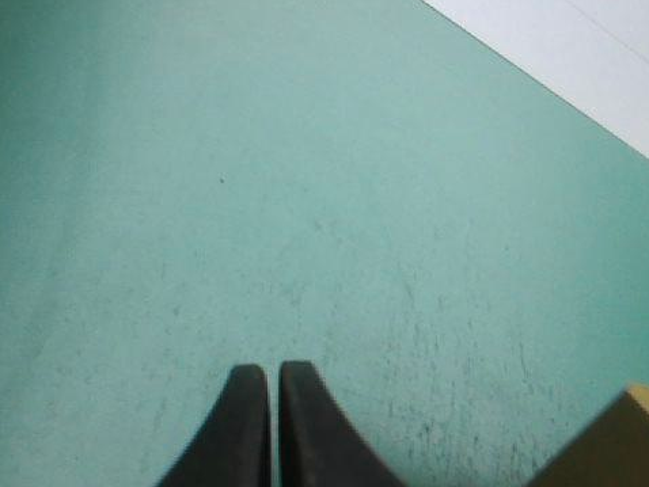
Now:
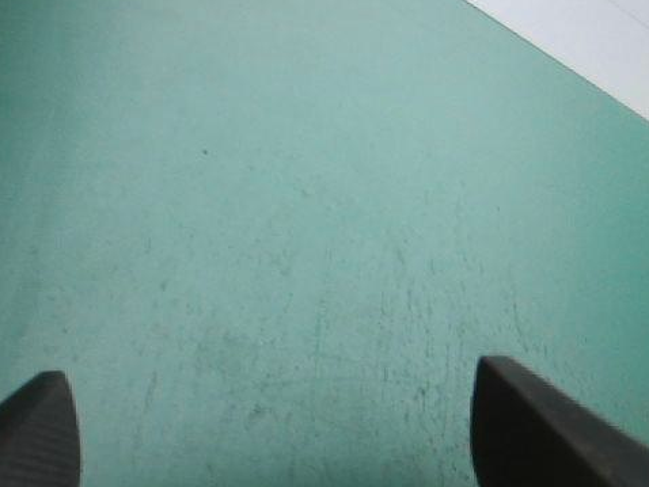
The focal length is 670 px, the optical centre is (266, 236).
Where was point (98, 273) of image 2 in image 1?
[113, 296]
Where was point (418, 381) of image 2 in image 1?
[423, 418]
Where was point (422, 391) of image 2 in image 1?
[427, 428]
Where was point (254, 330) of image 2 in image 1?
[263, 359]
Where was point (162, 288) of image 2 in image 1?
[174, 313]
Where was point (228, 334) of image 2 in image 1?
[238, 362]
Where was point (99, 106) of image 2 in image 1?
[122, 132]
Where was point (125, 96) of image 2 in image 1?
[147, 124]
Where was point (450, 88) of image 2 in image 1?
[462, 127]
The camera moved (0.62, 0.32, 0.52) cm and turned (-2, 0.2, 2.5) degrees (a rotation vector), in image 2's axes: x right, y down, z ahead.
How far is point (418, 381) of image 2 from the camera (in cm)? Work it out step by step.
Match in image 1: (423, 418)
Lens distortion: small
Without the rotation = (423, 418) rotated by (2, -0.2, -2.5) degrees = (426, 386)
Shift in x = 426 - 418 = 8 px, too small to triangulate
Depth ≈ 39.8 cm
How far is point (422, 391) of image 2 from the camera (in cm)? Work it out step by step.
Match in image 1: (427, 428)
Lens distortion: small
Without the rotation = (427, 428) rotated by (2, -0.2, -2.5) degrees = (431, 396)
Shift in x = 431 - 422 = 9 px, too small to triangulate
Depth ≈ 39.7 cm
